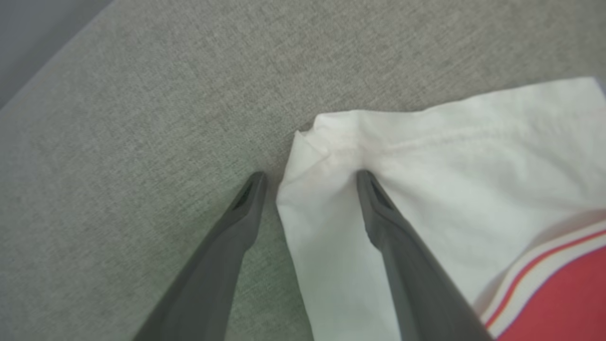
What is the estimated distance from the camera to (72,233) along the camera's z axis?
0.286 feet

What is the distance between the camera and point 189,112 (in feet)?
0.301

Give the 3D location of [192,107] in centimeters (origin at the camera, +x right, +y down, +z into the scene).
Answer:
(-4.4, -2.2, 9.2)

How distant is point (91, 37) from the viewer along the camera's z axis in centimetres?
8.6

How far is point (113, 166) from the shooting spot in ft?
0.290

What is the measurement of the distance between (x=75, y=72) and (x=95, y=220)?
5.9 cm

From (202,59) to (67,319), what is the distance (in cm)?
12.3

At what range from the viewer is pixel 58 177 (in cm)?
8.6

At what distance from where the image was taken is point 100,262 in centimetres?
8.9

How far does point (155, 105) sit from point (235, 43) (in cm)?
4.0

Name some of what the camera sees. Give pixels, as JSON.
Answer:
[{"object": "white sleeve", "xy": [474, 165]}]

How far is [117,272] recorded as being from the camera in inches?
3.54

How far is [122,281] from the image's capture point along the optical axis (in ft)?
0.296

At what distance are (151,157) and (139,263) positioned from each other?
0.044 m

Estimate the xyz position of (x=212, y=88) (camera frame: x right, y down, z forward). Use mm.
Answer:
(-36, -29, 92)
